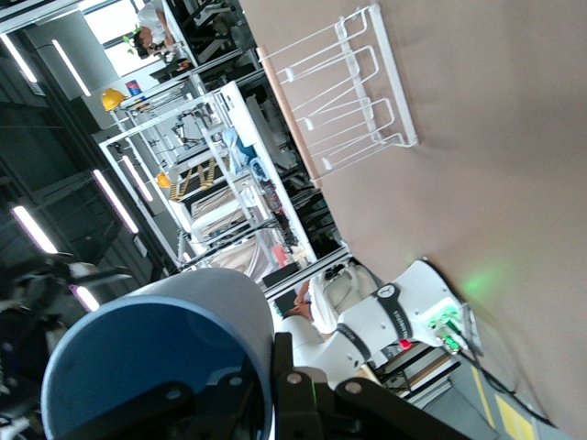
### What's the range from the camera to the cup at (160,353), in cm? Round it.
Somewhere near 19 centimeters.

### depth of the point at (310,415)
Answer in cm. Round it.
It's about 9 centimeters away.

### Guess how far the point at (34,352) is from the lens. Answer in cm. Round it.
The camera is 26 centimeters from the point at (34,352).

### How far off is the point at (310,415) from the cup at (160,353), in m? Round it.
0.13 meters or so.

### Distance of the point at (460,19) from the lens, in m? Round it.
That's 0.40 meters.

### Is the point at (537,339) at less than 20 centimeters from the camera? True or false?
False

